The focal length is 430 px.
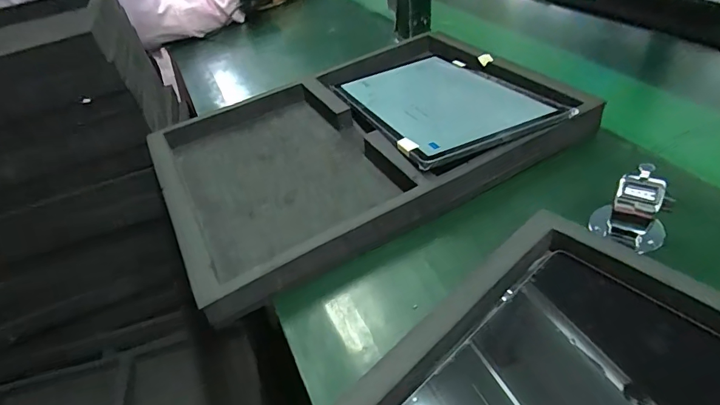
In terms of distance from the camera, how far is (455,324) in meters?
0.279

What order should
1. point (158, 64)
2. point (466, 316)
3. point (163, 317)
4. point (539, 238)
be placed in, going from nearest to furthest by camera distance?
1. point (466, 316)
2. point (539, 238)
3. point (163, 317)
4. point (158, 64)

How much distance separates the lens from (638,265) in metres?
0.301

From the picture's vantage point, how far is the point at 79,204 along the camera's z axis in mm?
581

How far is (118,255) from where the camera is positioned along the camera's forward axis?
0.644m

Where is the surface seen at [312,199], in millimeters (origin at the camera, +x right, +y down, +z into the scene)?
(-48, -3, 426)

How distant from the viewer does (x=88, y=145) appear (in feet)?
1.744

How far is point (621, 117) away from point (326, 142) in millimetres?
848

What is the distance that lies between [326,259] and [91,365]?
2.006ft

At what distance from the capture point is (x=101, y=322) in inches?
28.38

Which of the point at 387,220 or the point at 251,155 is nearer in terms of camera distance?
the point at 387,220

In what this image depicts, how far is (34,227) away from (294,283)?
1.471 feet

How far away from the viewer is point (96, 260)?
2.091ft

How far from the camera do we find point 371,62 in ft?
1.979

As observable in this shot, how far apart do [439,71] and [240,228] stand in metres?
0.336

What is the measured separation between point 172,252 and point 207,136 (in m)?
0.236

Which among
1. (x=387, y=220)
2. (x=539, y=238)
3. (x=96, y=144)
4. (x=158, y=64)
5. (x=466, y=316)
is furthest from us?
(x=158, y=64)

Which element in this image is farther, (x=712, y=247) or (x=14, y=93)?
(x=14, y=93)

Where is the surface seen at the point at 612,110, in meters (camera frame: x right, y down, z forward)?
(0.599, -0.219, 1.013)

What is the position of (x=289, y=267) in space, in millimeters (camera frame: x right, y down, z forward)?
(-56, 52, 341)

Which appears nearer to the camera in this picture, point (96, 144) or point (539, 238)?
point (539, 238)

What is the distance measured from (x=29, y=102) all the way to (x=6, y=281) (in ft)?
0.938

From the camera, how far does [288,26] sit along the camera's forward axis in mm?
1050
